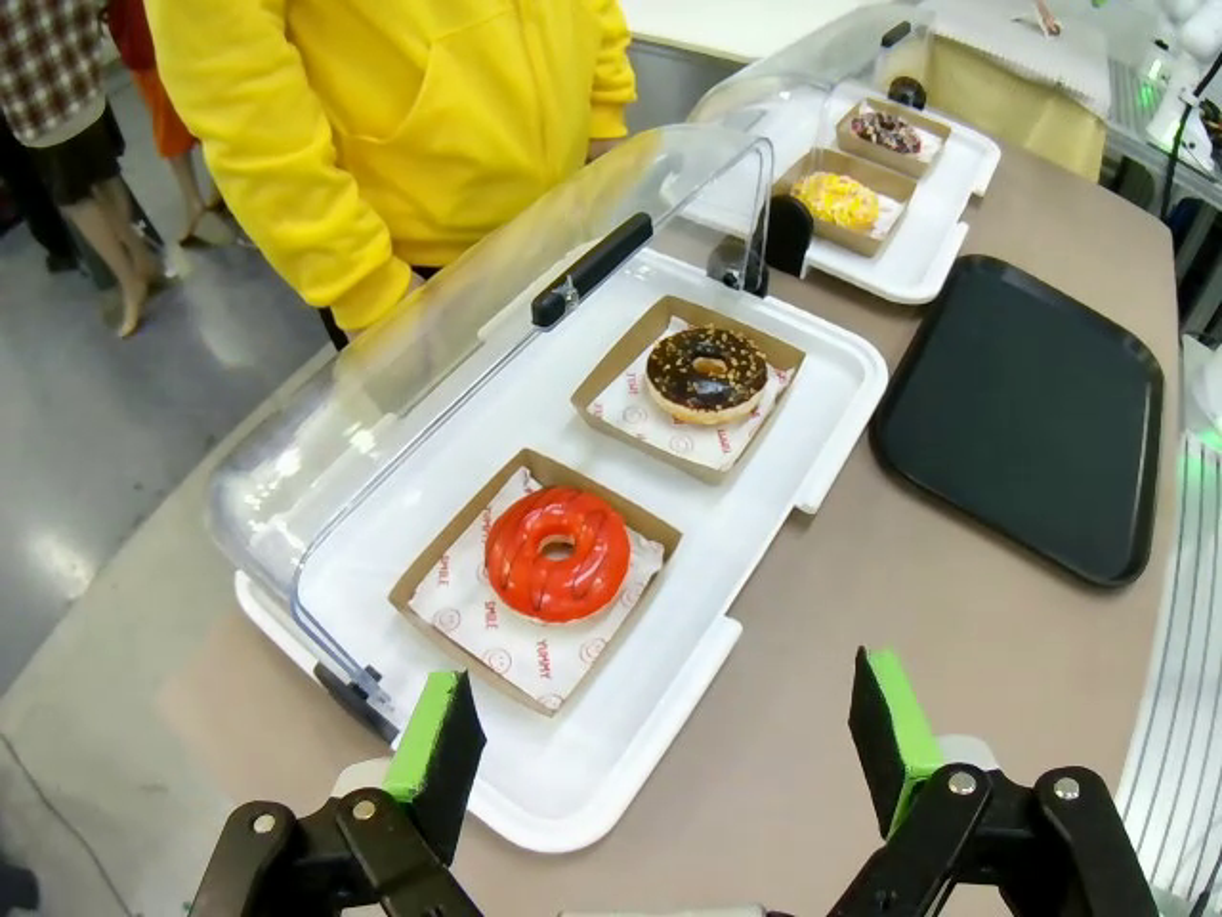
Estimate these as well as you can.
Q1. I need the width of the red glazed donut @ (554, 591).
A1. I'd say 8.8 cm.

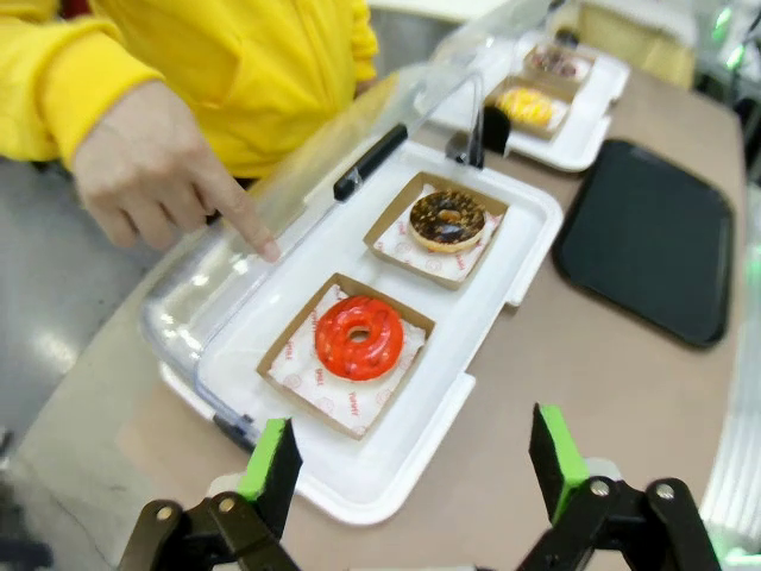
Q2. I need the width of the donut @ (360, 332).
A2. I'd say 8.8 cm.

